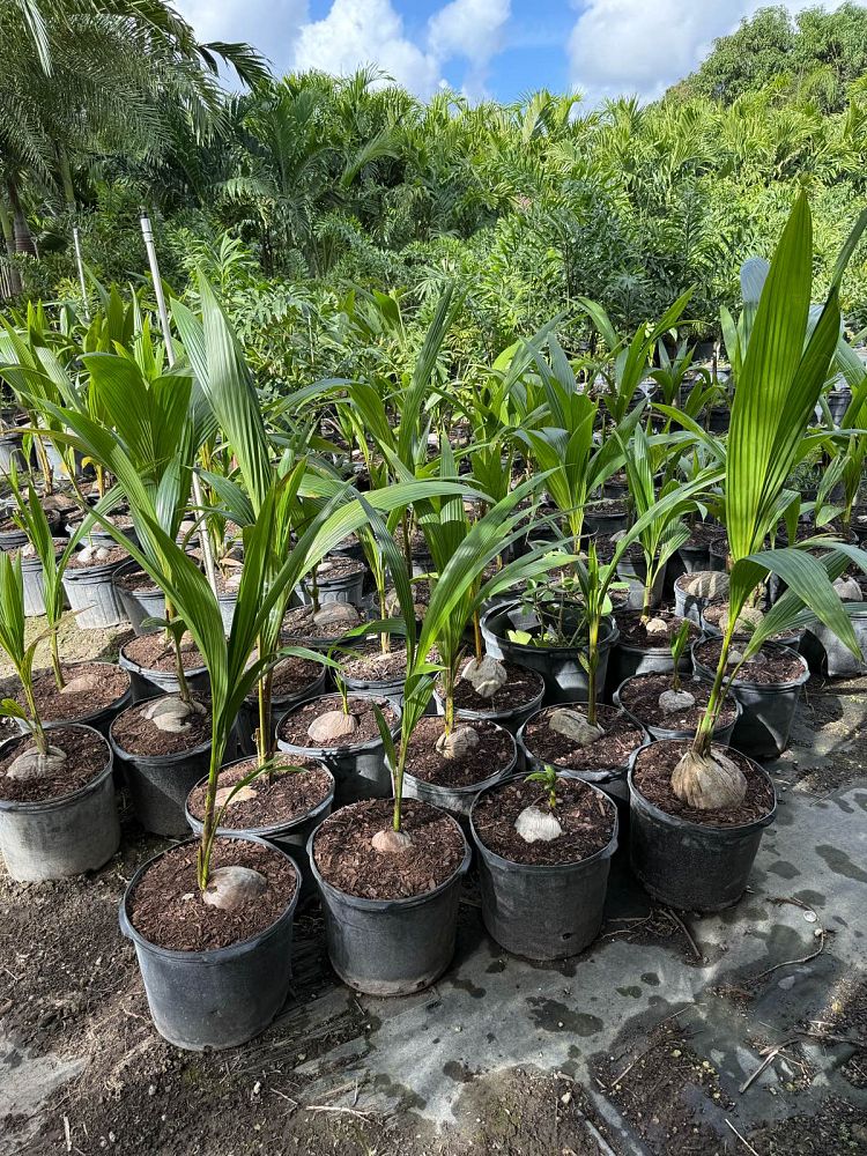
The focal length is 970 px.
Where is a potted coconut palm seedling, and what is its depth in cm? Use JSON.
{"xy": [224, 865], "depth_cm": 169.1}
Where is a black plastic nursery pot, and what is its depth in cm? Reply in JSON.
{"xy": [214, 979], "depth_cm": 152.9}
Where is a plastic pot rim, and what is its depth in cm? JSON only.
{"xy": [217, 951], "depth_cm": 150.7}
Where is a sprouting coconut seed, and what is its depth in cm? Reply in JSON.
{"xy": [709, 782], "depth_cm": 181.5}
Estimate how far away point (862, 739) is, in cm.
243.9
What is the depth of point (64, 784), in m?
1.958
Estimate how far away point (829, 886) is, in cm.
191.9
